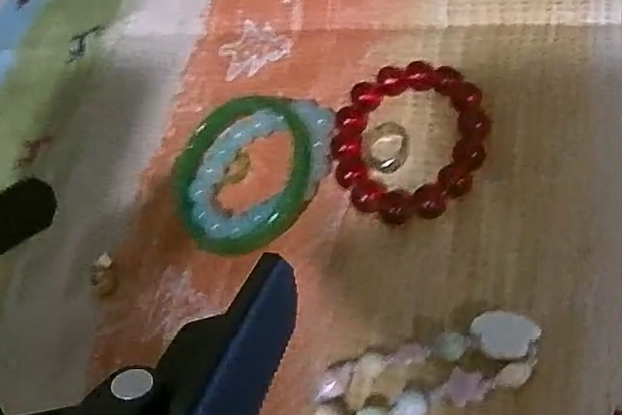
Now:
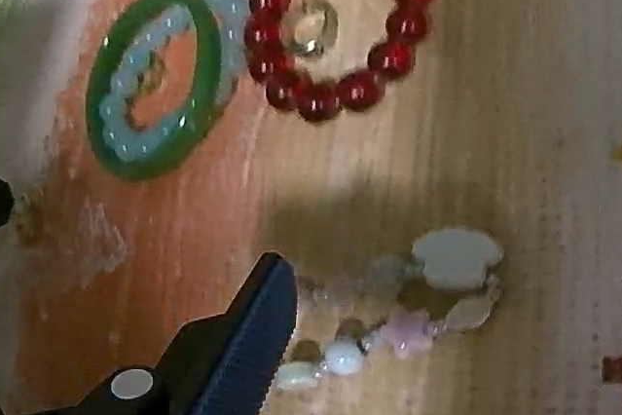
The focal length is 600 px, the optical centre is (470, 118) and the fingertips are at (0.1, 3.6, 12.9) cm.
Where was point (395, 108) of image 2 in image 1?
[457, 218]
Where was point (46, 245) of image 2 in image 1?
[123, 300]
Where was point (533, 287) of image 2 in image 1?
[563, 357]
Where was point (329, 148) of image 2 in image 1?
[402, 244]
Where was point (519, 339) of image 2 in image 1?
[550, 395]
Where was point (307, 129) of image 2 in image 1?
[382, 228]
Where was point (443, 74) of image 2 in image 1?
[496, 194]
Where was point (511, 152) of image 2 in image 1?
[548, 256]
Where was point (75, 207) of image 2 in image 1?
[157, 271]
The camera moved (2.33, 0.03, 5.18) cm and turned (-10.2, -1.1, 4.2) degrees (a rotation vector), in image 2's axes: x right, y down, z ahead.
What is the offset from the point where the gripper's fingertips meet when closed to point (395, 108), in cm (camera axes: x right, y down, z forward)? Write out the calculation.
Same point in image 1: (457, 218)
Lens distortion: small
Without the rotation = (457, 218) rotated by (10.2, 1.1, -4.2) degrees = (472, 111)
Parallax in x = 472 - 395 = 77 px
Pixels from centre = 472 - 470 = 2 px
Depth = (focal length * move right - pixels from centre * move ahead) / parallax = (600 * 2.33 - 2 * 5.18) / 77 = (1398 - 10.36) / 77 = 1387.64 / 77 = 18.0 cm
Right of the camera = (x - centre x) * depth / focal length = (395 - 470) * 18.0 / 600 = -2.2 cm
Down from the camera = (y - centre y) * depth / focal length = (108 - 118) * 18.0 / 600 = -0.3 cm
Offset = (right, down, depth) - fingertips = (-2.2, -0.3, 18.0) - (0.1, 3.6, 12.9) = (-2.3, -3.9, 5.1) cm
Between the fingers? no
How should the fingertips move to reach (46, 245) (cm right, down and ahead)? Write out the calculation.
Same point in image 1: (123, 300)
Lens distortion: too large to triangulate
Depth ~ 19.2 cm
Right of the camera ~ -17.0 cm
Down from the camera ~ 5.1 cm
Offset = (right, down, depth) - fingertips = (-17.0, 5.1, 19.2) - (0.1, 3.6, 12.9) = (-17.1, 1.5, 6.3) cm
Between the fingers? no
